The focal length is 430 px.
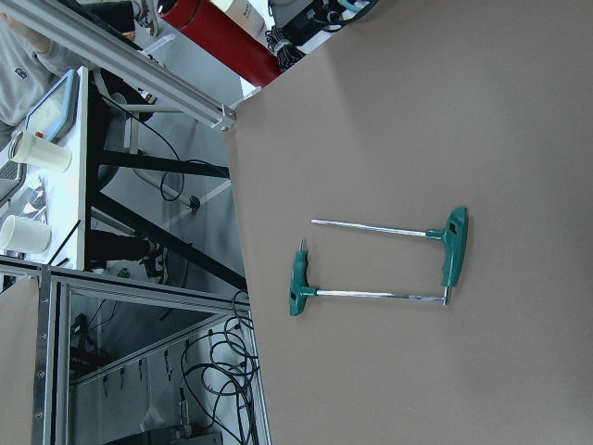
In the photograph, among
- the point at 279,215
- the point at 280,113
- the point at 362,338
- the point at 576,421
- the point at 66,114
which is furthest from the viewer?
the point at 66,114

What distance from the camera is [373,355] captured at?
0.473 meters

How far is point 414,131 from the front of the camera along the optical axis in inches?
20.23

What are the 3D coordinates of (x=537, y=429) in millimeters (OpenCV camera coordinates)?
(206, 175, 366)

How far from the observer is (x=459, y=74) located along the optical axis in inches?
19.57

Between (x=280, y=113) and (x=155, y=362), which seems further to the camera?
(x=155, y=362)

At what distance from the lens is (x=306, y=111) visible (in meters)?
0.633

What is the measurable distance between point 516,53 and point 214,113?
0.426m

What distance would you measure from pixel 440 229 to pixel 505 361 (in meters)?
0.143

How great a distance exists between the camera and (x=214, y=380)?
4.772 feet

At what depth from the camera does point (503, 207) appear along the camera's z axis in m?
0.430

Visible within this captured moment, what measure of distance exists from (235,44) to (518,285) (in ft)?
1.815

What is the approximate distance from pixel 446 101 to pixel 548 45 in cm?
11.2

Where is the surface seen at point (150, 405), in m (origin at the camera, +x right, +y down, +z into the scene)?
(-0.545, 0.672, 1.604)

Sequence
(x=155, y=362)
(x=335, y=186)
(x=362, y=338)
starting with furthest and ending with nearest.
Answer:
(x=155, y=362), (x=335, y=186), (x=362, y=338)

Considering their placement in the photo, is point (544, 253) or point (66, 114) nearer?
point (544, 253)

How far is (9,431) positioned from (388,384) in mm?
848

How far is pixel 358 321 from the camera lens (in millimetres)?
495

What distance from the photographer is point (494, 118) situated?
0.459 meters

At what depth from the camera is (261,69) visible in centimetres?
75.1

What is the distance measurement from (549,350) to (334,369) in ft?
0.734

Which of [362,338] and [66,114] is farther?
[66,114]

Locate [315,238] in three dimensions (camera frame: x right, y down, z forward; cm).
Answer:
(2.4, 1.8, 56.2)
